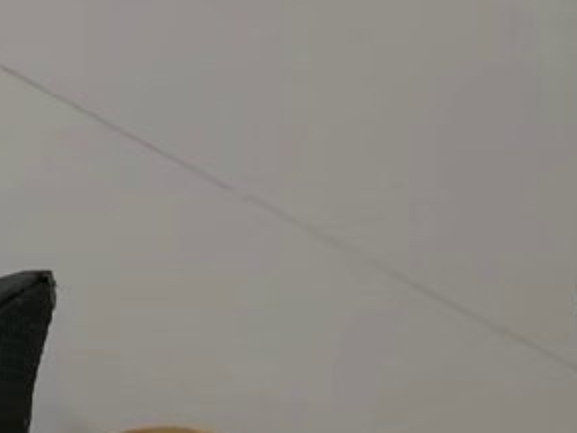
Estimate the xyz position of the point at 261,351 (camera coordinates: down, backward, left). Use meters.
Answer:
(0.052, -0.304, 0.011)

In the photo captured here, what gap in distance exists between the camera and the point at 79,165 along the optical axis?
37.5 cm

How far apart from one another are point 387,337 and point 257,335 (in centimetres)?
5.1

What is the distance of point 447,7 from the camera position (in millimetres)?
502

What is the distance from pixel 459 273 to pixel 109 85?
21.0 cm

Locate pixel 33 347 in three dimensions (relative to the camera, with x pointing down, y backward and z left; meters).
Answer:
(0.016, -0.095, 0.031)

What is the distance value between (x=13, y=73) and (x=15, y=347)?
1.225 feet

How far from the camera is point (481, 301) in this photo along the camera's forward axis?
329 mm

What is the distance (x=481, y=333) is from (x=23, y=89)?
265mm

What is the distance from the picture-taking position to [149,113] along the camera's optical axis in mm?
406

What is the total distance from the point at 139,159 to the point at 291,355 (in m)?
0.133

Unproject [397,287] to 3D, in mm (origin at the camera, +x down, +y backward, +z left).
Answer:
(29, -331, -44)

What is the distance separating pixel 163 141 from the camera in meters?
0.391

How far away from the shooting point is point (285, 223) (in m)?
0.354

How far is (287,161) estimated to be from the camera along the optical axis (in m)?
0.384

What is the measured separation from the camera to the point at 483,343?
0.313 meters

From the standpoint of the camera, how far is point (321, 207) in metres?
0.363
